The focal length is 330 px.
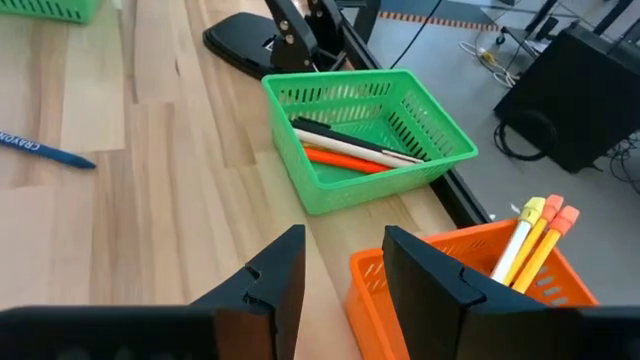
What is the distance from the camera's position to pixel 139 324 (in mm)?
35

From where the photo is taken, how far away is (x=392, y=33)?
240.3 cm

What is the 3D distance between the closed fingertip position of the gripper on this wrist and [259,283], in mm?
49

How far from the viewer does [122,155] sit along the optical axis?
24.5 cm

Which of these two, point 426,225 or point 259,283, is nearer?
point 259,283

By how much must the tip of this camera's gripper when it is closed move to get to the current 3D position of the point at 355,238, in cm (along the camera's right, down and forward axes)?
(1.9, 2.6, 14.5)

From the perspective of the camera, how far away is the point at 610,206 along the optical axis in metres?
1.762

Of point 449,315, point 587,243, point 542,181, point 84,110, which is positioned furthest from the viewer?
point 542,181

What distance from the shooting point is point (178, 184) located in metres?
0.243

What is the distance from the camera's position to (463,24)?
2.844m

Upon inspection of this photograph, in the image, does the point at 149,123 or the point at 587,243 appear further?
the point at 587,243

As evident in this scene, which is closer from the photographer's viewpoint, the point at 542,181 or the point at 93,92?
the point at 93,92

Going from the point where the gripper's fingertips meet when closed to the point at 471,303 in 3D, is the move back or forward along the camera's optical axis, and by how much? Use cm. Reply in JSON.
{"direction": "back", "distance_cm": 5.0}

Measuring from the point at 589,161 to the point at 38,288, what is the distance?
2.264 meters

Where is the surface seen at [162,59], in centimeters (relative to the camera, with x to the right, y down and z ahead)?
(-15.5, -12.2, 32.3)

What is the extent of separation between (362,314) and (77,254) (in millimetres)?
174

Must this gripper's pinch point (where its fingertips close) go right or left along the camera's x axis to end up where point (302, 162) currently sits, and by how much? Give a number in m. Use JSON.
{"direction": "left", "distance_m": 0.020}

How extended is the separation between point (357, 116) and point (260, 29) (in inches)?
6.26

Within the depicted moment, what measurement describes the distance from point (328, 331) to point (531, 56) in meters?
3.050

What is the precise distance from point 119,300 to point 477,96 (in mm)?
2355

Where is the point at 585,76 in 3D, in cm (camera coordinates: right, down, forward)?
(131.3, -51.6, 157.7)

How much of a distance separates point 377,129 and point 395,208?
0.305ft

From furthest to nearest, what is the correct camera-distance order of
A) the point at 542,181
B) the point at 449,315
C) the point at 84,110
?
1. the point at 542,181
2. the point at 84,110
3. the point at 449,315

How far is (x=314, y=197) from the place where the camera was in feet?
0.744

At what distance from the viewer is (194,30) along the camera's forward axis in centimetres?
36.7

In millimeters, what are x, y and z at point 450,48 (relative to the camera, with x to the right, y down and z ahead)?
(1018, -1020, 2474)

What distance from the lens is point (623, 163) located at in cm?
207.7
